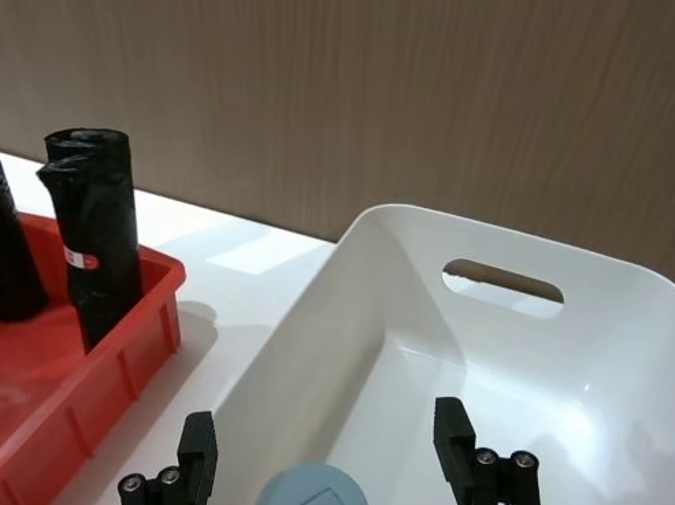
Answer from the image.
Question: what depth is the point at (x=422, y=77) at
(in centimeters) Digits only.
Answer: 39.9

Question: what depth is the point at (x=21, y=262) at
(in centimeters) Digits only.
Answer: 38.2

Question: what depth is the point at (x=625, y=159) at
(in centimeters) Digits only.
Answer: 38.0

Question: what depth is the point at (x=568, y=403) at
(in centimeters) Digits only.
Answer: 36.9

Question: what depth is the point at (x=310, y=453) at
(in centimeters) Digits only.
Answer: 33.3

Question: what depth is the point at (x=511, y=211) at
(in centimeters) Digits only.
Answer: 43.5

